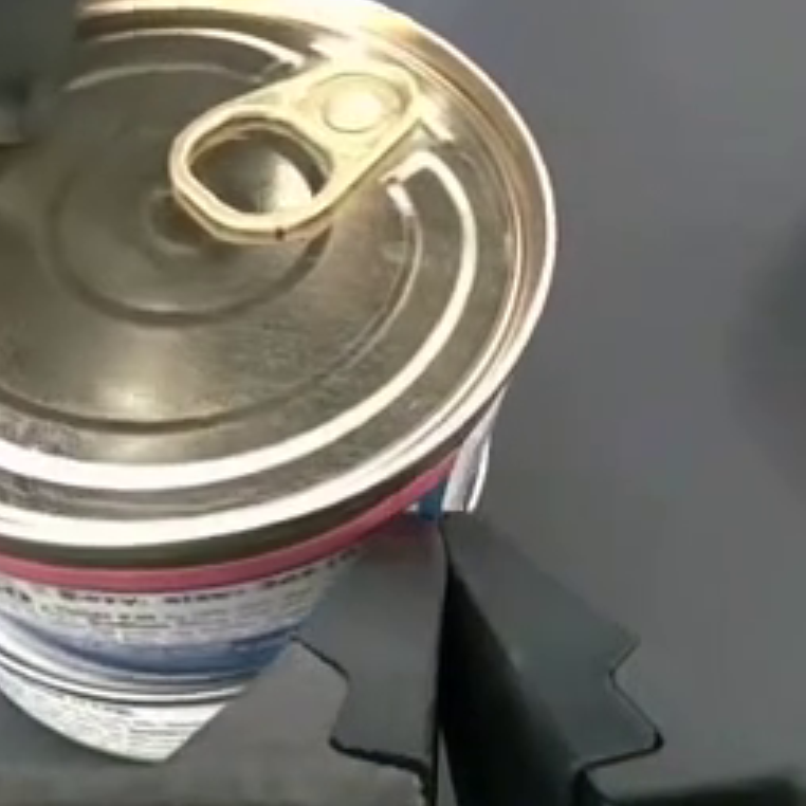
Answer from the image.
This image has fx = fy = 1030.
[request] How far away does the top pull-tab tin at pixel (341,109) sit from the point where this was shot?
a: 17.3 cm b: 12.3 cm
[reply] b
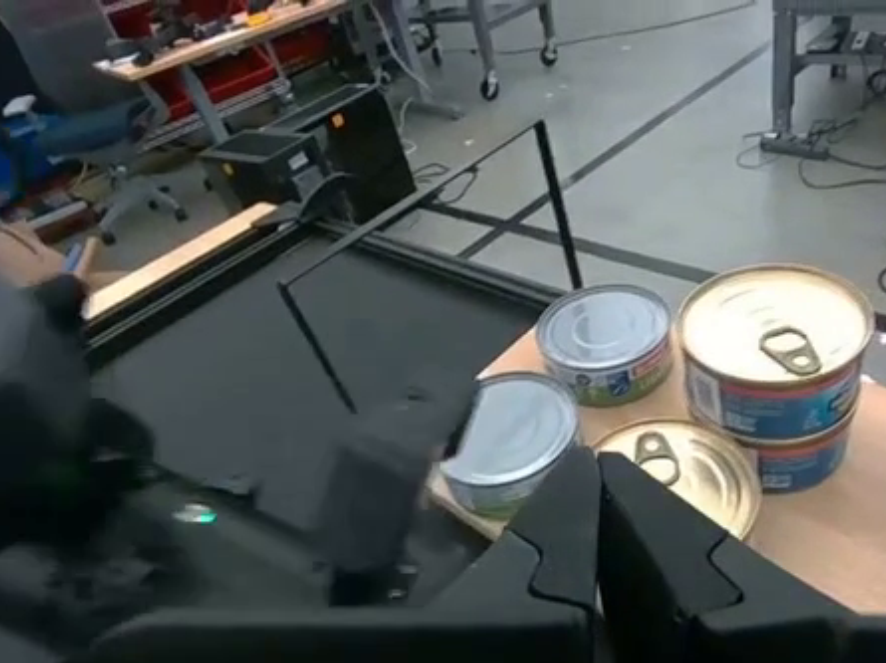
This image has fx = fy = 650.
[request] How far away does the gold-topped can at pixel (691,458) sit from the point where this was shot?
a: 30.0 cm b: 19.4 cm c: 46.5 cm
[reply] a
